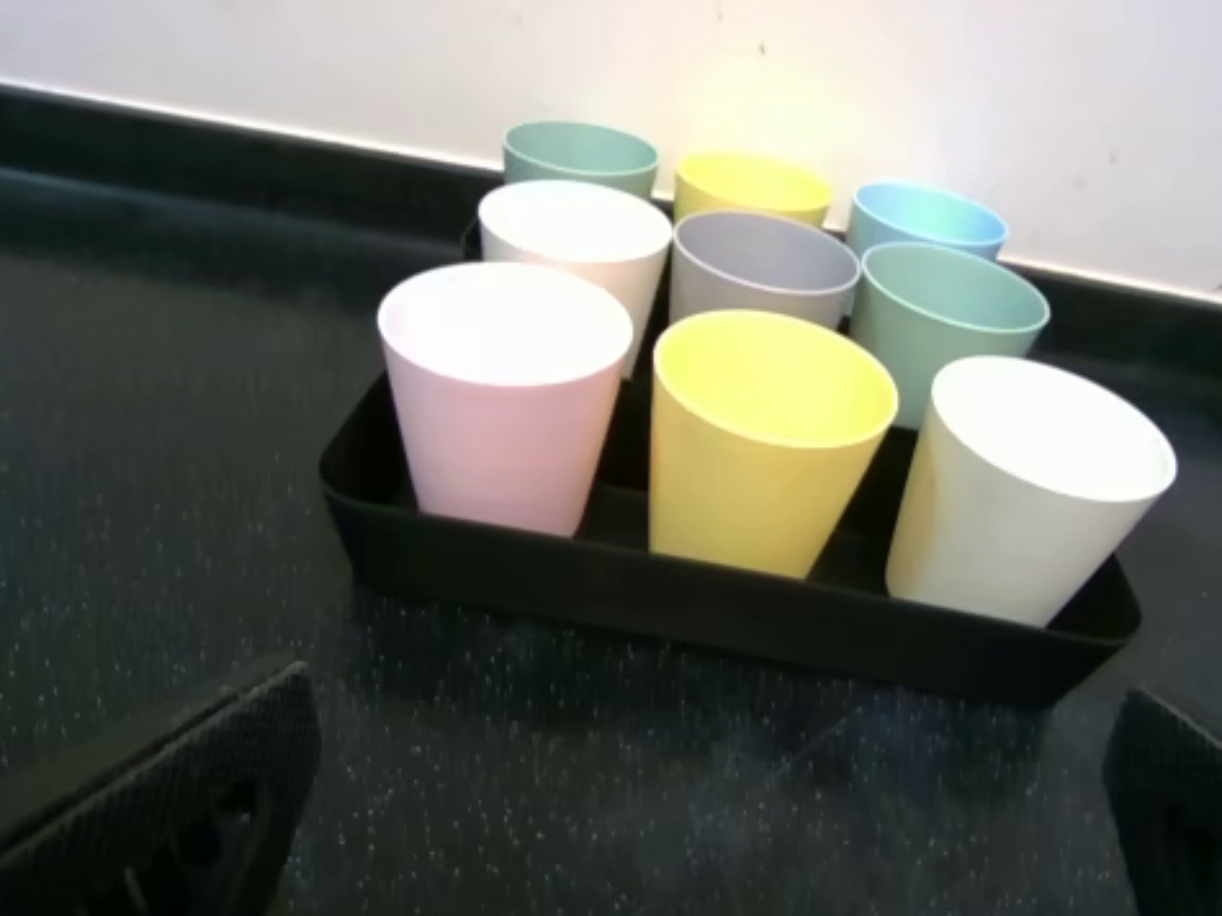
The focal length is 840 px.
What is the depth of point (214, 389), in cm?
35.1
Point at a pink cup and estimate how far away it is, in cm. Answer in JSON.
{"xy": [502, 387], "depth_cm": 23.1}
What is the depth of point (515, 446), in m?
0.25
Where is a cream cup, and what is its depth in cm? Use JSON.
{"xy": [1025, 485], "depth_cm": 23.1}
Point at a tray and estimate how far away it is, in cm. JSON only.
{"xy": [713, 605], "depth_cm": 26.4}
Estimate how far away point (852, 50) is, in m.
0.42
